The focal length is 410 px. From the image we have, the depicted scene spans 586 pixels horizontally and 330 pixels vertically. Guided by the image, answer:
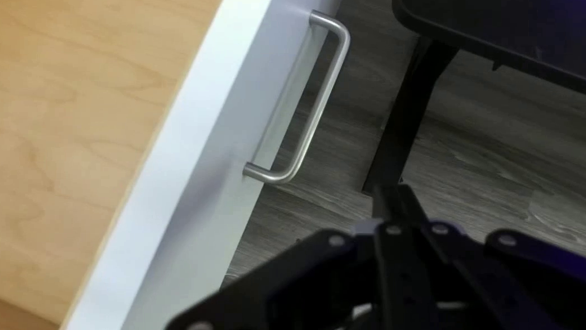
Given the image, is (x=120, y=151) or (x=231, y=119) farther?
(x=120, y=151)

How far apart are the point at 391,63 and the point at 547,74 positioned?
0.815m

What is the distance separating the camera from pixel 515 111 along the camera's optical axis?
3.232 ft

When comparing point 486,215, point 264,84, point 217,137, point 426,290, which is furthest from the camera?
point 486,215

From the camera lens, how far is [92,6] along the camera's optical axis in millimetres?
285

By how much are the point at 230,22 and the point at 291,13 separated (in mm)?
47

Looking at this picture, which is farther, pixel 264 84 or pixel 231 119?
pixel 264 84

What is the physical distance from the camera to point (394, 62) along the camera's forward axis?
3.320ft

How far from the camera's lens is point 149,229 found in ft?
0.518

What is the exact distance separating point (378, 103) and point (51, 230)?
0.844 meters

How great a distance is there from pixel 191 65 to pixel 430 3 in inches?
5.76

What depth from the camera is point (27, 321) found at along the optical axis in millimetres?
243

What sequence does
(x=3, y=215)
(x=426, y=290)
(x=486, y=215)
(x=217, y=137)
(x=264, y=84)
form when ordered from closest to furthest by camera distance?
(x=426, y=290)
(x=217, y=137)
(x=264, y=84)
(x=3, y=215)
(x=486, y=215)

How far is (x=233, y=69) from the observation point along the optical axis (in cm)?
16.7

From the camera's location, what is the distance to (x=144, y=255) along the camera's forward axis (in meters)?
0.156

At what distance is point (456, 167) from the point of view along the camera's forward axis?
970 millimetres

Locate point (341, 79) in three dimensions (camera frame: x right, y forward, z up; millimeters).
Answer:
(120, 1009, 213)

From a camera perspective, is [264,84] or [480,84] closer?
[264,84]

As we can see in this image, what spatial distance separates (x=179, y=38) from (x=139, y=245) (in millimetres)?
168

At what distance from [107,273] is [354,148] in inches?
33.94

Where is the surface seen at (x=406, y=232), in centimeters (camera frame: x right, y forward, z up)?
(3.5, 12.5, -2.1)

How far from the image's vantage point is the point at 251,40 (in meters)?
0.168

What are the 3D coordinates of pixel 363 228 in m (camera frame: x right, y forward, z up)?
(0.024, 0.136, -0.021)
